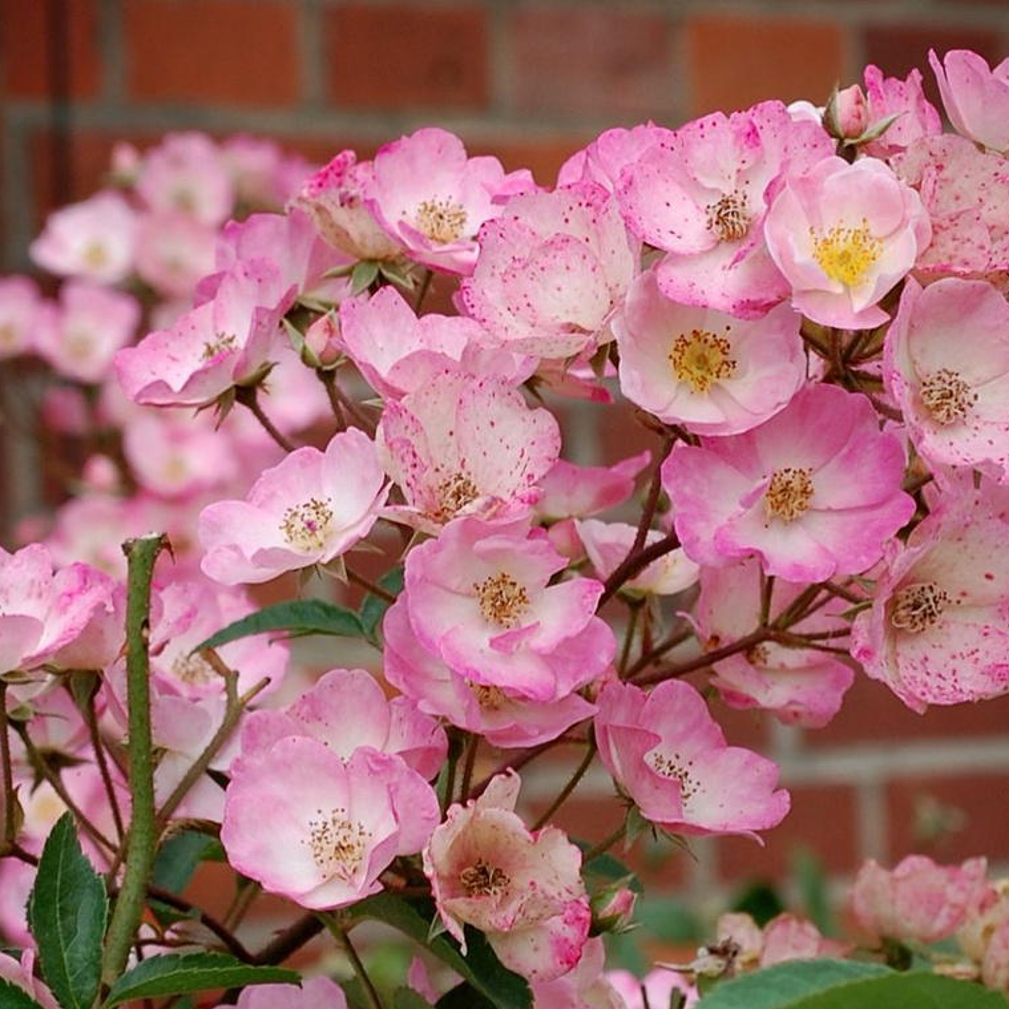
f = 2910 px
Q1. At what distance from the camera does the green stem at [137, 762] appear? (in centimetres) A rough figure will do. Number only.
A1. 59

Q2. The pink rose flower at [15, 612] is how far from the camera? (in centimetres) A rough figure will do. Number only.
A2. 64

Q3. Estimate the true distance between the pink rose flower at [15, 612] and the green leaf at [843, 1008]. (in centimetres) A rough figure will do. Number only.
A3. 21

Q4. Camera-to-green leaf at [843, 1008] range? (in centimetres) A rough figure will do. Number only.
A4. 54

